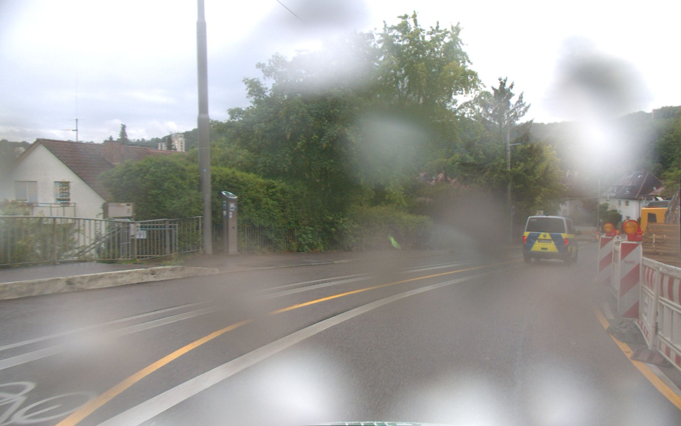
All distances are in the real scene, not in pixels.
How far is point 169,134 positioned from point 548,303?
57.1m

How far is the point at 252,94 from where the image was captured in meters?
24.9

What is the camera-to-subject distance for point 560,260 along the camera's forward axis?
889 inches

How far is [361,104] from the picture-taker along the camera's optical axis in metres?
21.6

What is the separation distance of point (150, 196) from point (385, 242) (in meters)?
13.4

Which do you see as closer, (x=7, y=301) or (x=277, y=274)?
(x=7, y=301)

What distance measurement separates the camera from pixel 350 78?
22.0 metres

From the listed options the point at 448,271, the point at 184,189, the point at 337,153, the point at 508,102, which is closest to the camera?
the point at 184,189

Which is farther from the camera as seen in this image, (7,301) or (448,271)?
(448,271)

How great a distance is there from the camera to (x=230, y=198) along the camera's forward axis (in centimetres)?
1663

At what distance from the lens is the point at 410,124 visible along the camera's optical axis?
38.4 m

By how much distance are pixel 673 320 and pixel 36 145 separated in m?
37.6

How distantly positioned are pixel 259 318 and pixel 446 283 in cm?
637

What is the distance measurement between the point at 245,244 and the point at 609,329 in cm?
1202

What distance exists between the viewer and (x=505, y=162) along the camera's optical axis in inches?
1922

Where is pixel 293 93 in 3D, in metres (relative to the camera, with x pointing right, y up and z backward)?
(-2.03, 4.23, -21.97)

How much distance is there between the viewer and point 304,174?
73.2ft

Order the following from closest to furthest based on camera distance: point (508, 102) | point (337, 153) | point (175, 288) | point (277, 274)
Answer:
point (175, 288) < point (277, 274) < point (337, 153) < point (508, 102)

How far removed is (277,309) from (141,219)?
824 centimetres

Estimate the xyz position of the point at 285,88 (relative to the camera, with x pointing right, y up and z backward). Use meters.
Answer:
(-2.35, 4.49, -22.23)

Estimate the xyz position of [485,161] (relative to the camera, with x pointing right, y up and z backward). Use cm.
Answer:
(1238, 407, -5098)

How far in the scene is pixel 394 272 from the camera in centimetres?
1533
